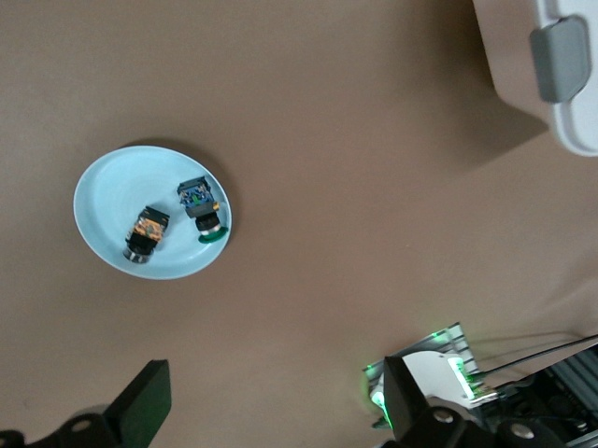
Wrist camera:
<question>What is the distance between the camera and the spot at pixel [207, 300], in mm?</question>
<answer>546mm.</answer>
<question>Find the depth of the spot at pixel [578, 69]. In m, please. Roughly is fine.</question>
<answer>0.29m.</answer>
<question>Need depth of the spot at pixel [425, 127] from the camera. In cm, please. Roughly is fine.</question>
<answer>46cm.</answer>
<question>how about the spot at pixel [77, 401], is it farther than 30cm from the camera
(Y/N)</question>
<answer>Y.</answer>
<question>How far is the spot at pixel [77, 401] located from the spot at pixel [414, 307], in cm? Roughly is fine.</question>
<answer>59cm.</answer>
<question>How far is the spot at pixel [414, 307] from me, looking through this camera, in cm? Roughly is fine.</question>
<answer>62cm.</answer>
